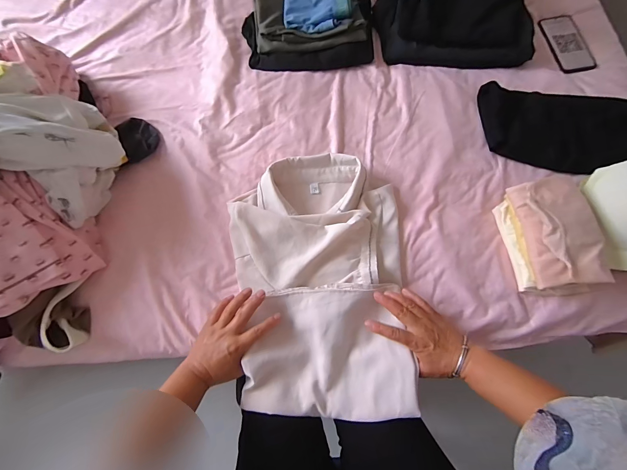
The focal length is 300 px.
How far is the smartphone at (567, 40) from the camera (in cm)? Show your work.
Opposite edges: (553, 17), (581, 71)
Actual size parallel to the image plane ~ 14.2 cm
Apparent size = sqrt((581 - 553)**2 + (71 - 17)**2) = 61 px
Depth = focal length * actual size / apparent size = 300 * 14.2 / 61 = 69.8 cm
